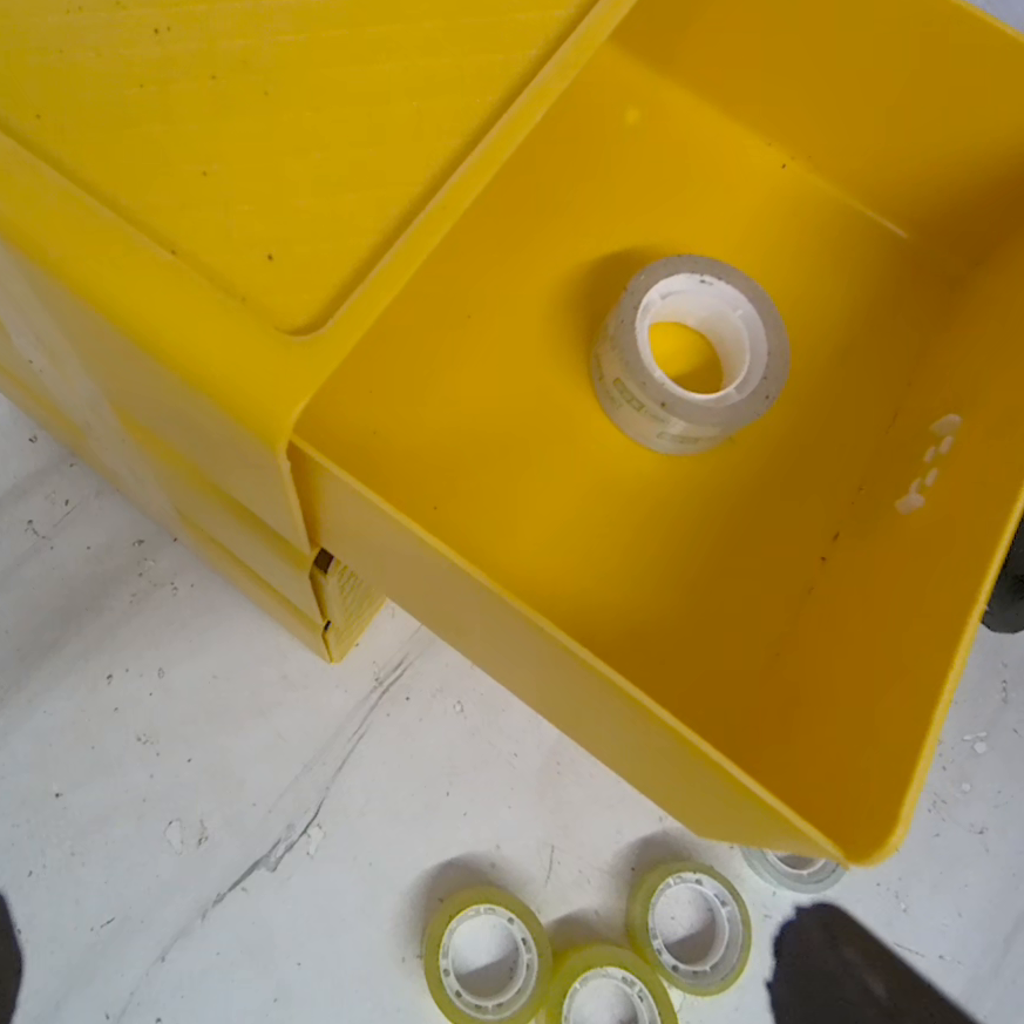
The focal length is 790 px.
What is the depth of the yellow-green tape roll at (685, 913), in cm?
28.7
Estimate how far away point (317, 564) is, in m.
0.207
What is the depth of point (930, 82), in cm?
20.6
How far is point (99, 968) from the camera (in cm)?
29.9
